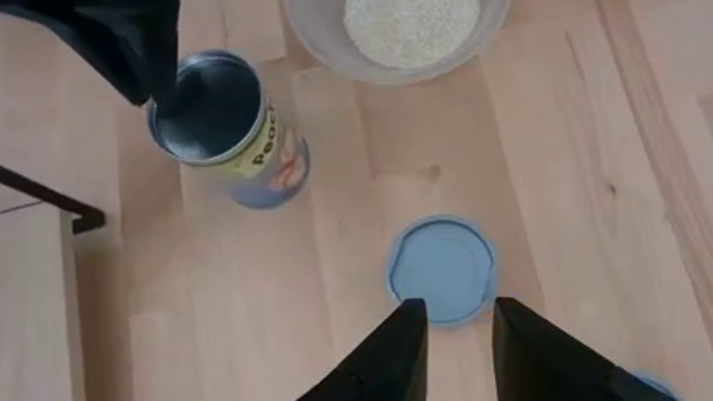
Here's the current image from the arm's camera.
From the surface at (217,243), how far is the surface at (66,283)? about 0.094 m
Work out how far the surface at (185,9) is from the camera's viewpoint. about 0.453 m
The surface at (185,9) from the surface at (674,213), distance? about 0.401 m
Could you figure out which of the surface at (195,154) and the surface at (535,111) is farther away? the surface at (535,111)
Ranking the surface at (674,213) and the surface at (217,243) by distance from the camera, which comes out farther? the surface at (217,243)
